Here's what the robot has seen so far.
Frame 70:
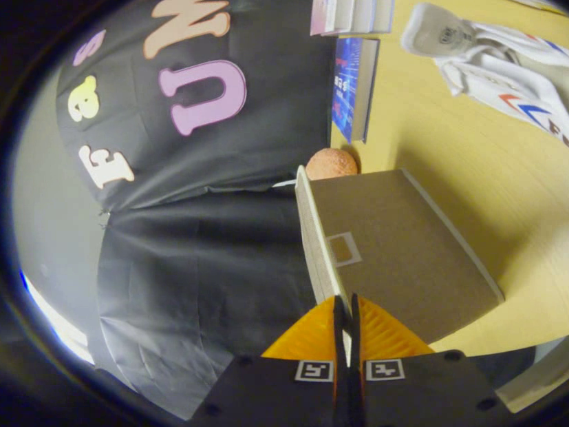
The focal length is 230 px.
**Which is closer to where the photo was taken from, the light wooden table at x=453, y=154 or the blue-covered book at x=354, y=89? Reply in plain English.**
Looking at the light wooden table at x=453, y=154 and the blue-covered book at x=354, y=89, the camera sits closer to the light wooden table.

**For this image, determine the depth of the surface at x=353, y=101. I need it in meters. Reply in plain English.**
The distance between the lens and the surface at x=353, y=101 is 0.385 m.

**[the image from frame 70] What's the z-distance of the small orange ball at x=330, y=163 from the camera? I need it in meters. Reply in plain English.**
Seen from the camera, the small orange ball at x=330, y=163 lies at a depth of 0.529 m.

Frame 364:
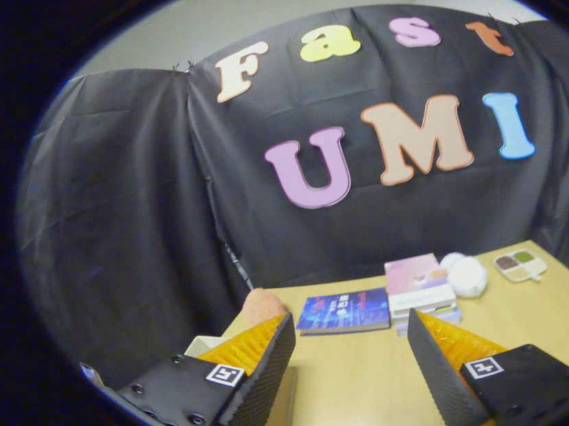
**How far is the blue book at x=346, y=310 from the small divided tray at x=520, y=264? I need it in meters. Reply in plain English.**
The distance from the blue book at x=346, y=310 to the small divided tray at x=520, y=264 is 0.609 m.

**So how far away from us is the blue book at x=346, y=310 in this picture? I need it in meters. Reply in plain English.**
The distance from the camera to the blue book at x=346, y=310 is 0.570 m.

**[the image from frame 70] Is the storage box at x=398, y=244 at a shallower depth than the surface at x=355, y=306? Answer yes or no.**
No

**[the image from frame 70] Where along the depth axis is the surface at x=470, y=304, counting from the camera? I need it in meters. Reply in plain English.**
Measured from the camera, the surface at x=470, y=304 is 0.131 m away.

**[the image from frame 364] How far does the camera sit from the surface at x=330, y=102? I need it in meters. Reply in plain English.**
The surface at x=330, y=102 sits 0.729 m from the camera.

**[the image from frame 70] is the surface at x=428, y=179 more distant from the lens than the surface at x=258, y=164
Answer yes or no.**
No

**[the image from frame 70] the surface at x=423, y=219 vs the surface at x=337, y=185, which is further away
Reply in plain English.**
Of the two, the surface at x=423, y=219 and the surface at x=337, y=185, the farther is the surface at x=337, y=185.

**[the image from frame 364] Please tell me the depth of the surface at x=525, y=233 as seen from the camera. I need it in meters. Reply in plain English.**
The depth of the surface at x=525, y=233 is 0.510 m.

